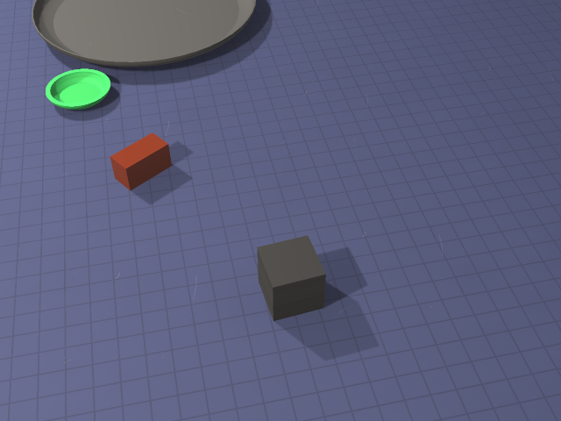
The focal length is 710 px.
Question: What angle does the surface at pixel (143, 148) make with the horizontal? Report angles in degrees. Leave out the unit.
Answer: 0

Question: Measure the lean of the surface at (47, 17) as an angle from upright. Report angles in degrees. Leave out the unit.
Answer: 66

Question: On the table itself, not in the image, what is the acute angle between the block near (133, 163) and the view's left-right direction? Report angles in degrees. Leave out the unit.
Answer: 45

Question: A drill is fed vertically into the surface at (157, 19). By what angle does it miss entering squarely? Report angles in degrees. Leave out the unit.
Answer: 0

